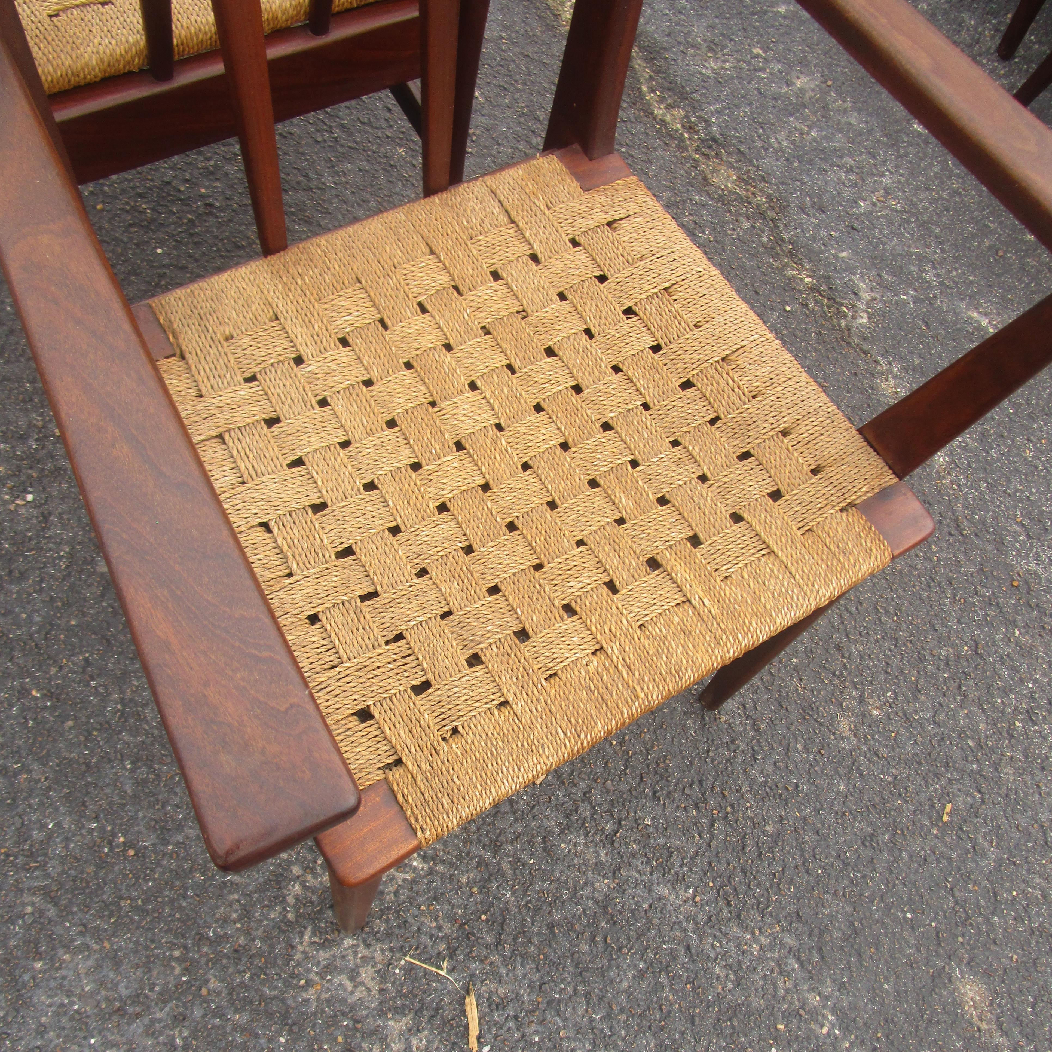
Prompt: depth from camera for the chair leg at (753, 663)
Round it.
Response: around 50 in

